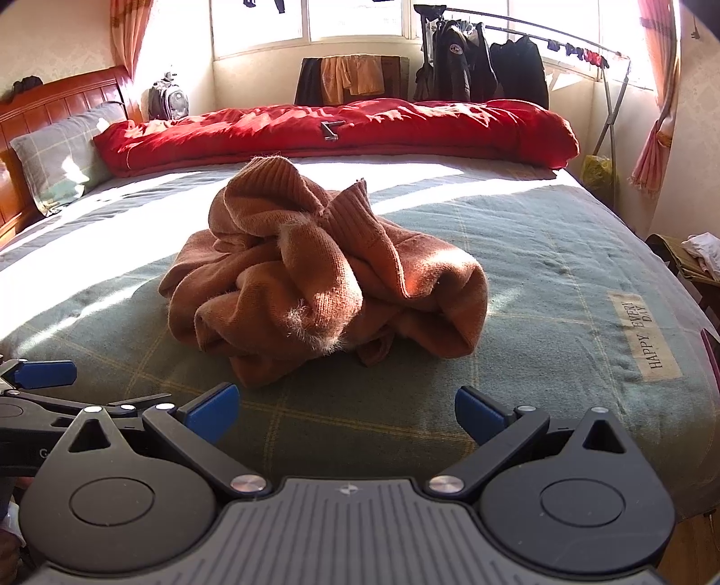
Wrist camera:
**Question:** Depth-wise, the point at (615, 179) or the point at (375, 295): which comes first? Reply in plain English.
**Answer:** That would be the point at (375, 295).

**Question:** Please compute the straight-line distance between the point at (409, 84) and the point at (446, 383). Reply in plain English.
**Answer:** 2.146 m

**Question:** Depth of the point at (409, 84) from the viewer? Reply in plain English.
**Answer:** Around 1.775 m.

